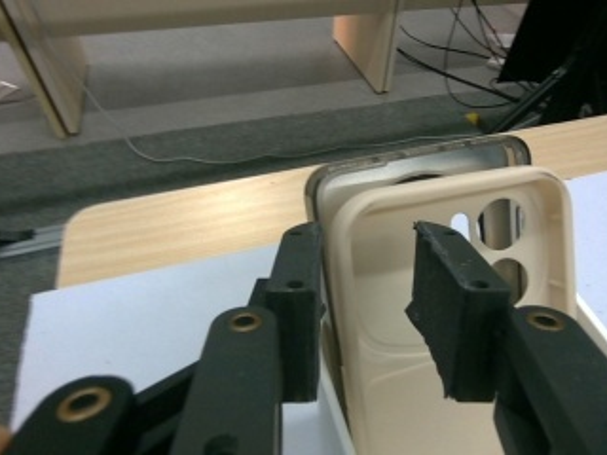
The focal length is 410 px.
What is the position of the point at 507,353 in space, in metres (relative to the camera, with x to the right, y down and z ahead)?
(0.034, 0.021, 0.066)

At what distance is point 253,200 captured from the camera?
34.8cm

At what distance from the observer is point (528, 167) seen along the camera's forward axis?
0.127 meters

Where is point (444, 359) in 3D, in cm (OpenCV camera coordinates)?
(2.8, 2.6, 8.0)

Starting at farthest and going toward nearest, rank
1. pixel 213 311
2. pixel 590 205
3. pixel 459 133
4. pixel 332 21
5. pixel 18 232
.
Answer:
pixel 332 21 → pixel 459 133 → pixel 18 232 → pixel 590 205 → pixel 213 311

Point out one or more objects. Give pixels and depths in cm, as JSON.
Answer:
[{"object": "cream-coloured plastic phone case", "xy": [384, 283], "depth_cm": 12.1}]

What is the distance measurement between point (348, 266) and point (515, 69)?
158.2cm

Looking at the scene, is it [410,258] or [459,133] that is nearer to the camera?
[410,258]

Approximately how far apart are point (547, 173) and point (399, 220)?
0.165ft

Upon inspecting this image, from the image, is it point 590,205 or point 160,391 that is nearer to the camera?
point 160,391

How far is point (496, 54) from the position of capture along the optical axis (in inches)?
74.94

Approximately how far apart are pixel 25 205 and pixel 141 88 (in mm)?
708

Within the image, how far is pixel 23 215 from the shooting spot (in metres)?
1.271

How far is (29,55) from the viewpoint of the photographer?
1304mm

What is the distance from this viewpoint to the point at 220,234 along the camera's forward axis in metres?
0.322

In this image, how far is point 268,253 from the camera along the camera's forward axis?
0.916 ft

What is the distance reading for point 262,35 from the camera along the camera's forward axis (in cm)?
211.0

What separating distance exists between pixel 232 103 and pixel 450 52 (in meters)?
1.121
